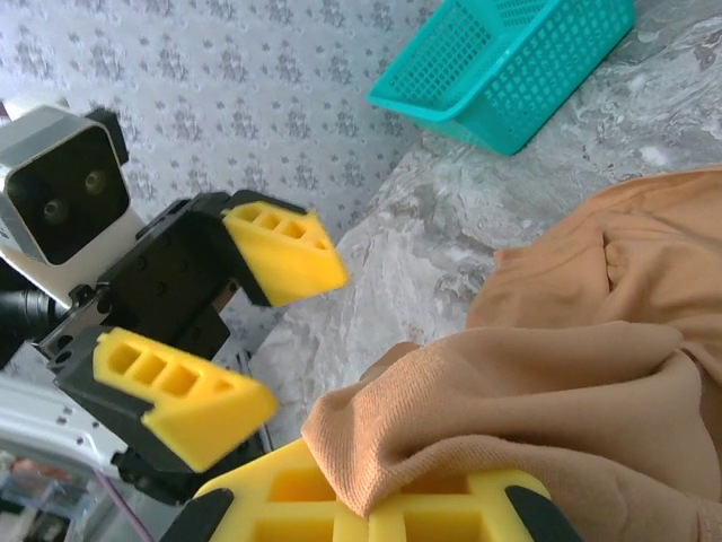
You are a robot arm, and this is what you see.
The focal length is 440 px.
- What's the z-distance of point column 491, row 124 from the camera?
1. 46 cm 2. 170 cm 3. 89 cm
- 1.
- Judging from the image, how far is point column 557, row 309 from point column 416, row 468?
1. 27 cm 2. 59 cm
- 1.
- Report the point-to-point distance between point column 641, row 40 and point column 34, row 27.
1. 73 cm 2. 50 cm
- 1.
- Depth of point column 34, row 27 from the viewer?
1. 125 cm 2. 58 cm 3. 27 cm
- 2.
